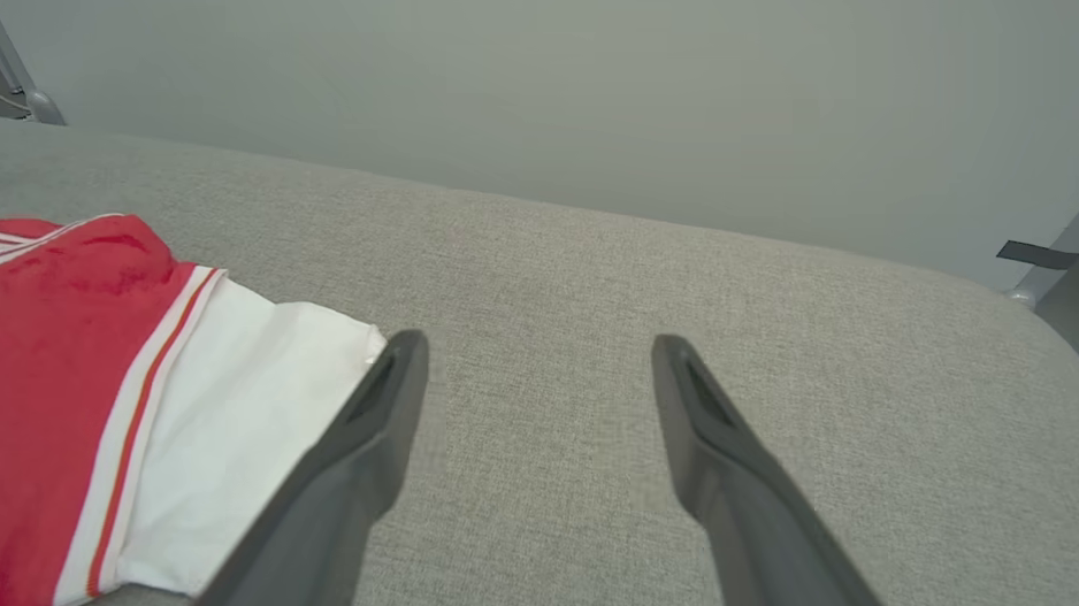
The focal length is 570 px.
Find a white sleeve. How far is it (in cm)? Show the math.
Position in the image: (272, 363)
Endpoints: (154, 586), (306, 303)
Size in the image = sqrt((306 - 154)^2 + (586 - 303)^2) = 321 px
Real size: about 13.4 cm
Depth = focal length * real size / size in the image = 570 * 13.4 / 321 = 23.8 cm
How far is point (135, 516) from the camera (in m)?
0.197
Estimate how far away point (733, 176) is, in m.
0.535
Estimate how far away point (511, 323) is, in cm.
29.3
